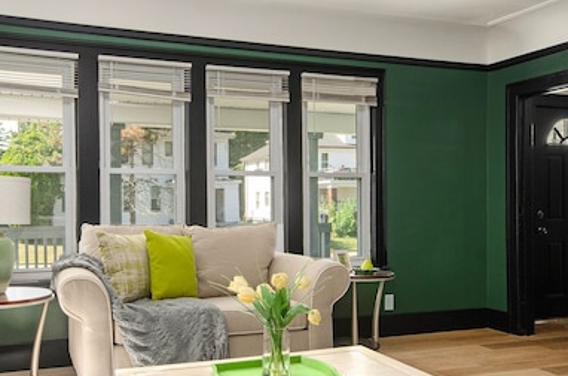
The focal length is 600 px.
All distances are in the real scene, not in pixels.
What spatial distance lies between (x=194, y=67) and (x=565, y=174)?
369cm

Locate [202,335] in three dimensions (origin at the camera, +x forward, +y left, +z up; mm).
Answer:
(3264, 444, -804)

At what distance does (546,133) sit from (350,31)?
2.18 meters

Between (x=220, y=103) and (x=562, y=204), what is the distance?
3425 mm

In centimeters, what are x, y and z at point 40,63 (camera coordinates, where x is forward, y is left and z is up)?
(391, 165, 85)

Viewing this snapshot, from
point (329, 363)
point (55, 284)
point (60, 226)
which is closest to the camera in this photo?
point (329, 363)

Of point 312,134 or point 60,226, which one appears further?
point 312,134

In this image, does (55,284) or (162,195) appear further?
(162,195)

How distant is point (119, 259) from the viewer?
3.49 meters

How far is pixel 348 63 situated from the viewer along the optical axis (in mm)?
4990

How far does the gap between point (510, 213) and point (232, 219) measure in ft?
7.81

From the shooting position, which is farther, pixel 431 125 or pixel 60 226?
pixel 431 125

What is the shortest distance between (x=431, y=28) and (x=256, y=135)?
72.2 inches

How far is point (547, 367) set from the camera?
4226 mm

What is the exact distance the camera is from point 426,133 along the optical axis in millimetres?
5295

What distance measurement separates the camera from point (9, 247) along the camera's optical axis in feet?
10.1

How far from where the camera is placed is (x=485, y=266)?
5.55m

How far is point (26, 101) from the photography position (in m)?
3.90

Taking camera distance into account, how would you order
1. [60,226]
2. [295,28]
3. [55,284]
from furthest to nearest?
[295,28] → [60,226] → [55,284]

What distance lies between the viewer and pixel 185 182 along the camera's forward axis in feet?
14.4

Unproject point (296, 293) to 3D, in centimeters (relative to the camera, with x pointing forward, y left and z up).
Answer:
(368, -7, -64)

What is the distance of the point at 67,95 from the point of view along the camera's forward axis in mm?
3962

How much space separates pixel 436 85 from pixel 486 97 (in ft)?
1.80
